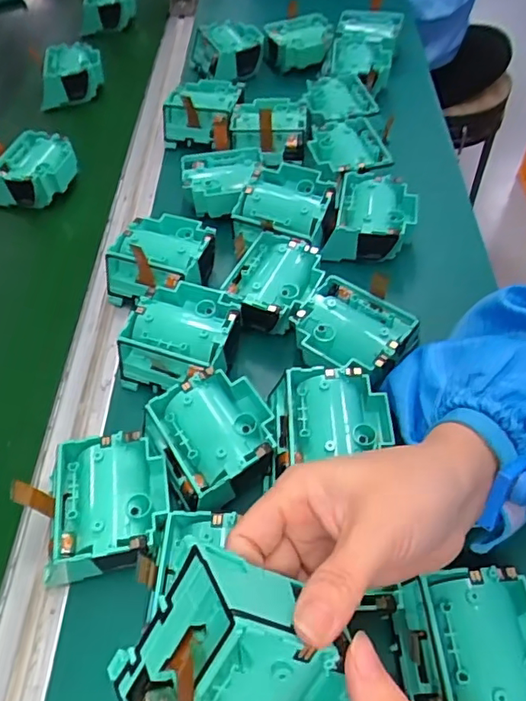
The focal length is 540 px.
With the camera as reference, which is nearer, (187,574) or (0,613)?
(187,574)

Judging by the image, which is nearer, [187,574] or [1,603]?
[187,574]

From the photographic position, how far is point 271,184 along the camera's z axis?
0.460m

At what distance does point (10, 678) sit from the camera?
296mm

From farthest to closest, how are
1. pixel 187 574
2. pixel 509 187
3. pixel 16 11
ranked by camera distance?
pixel 509 187 → pixel 16 11 → pixel 187 574

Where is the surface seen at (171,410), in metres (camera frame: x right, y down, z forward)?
(-0.058, 0.038, 0.343)

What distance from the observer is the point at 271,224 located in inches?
17.22

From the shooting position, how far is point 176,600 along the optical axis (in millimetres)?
203

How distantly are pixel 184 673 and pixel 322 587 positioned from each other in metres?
0.059

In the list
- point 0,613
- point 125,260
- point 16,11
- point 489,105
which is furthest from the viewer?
point 489,105

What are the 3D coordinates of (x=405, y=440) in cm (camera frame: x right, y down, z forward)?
(8.7, 5.5, 33.2)

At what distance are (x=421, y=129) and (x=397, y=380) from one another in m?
0.755

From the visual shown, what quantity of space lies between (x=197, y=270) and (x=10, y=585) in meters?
0.250

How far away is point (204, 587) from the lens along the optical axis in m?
0.194

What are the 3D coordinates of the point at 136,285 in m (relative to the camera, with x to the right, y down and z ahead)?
(-0.103, -0.053, 0.439)

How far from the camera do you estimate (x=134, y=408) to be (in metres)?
0.401

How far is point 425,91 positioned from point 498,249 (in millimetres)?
885

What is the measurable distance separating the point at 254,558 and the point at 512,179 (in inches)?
63.38

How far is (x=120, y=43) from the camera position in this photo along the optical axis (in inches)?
30.16

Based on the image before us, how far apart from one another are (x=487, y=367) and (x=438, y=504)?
10.2 centimetres

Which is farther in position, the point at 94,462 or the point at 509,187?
the point at 509,187

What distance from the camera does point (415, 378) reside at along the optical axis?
350mm

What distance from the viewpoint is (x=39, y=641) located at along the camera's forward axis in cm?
30.5
